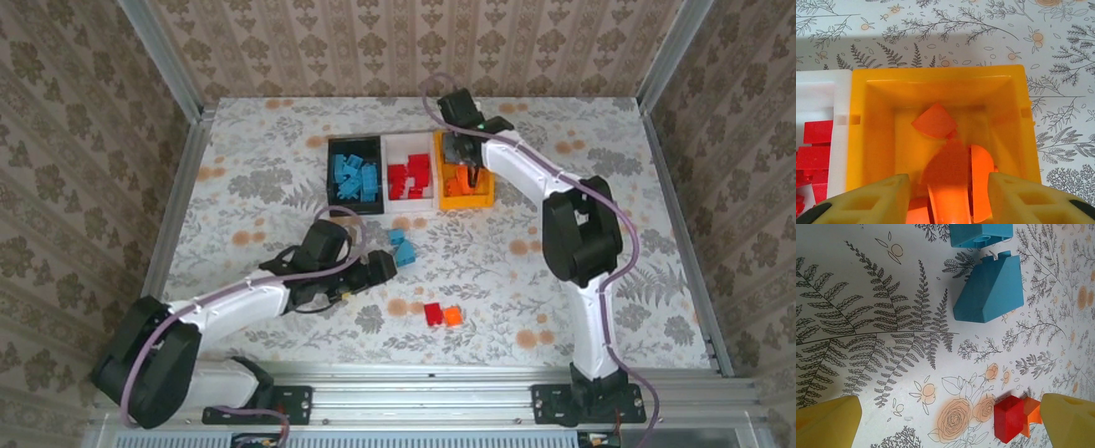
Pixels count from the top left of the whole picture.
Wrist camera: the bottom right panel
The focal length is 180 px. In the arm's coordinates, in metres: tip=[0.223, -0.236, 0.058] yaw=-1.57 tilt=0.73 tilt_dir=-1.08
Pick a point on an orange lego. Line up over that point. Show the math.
Orange lego: at (1030, 414)
Going straight down, the gripper lands at: (911, 378)
Gap right in the picture ≈ 0.133 m
Gap up in the picture ≈ -0.070 m
Picture right, in the arm's axes = (cos(yaw), sin(yaw)) = (cos(-1.57), sin(-1.57)) = (0.001, -1.000)
Picture up, in the arm's axes = (-sin(yaw), cos(yaw)) = (1.000, 0.001)
Move = gap right * picture right + gap up * picture up = 0.133 * (0.001, -1.000) + (-0.070) * (1.000, 0.001) = (-0.070, -0.133) m
Target = tip + move = (0.223, -0.236) + (-0.070, -0.133) = (0.153, -0.369) m
Length of the move = sqrt((-0.070)^2 + (-0.133)^2) = 0.150 m
Lined up before moving (within 0.02 m)? 0.150 >= 0.02, so no
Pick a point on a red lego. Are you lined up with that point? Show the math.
Red lego: at (1010, 417)
Going straight down, the gripper lands at: (911, 378)
Gap right in the picture ≈ 0.100 m
Gap up in the picture ≈ -0.061 m
Picture right, in the arm's axes = (cos(yaw), sin(yaw)) = (cos(-1.57), sin(-1.57)) = (0.001, -1.000)
Picture up, in the arm's axes = (-sin(yaw), cos(yaw)) = (1.000, 0.001)
Move = gap right * picture right + gap up * picture up = 0.100 * (0.001, -1.000) + (-0.061) * (1.000, 0.001) = (-0.061, -0.100) m
Target = tip + move = (0.223, -0.236) + (-0.061, -0.100) = (0.162, -0.336) m
Length of the move = sqrt((-0.061)^2 + (-0.100)^2) = 0.117 m
Lined up (within 0.02 m)? 0.117 >= 0.02, so no
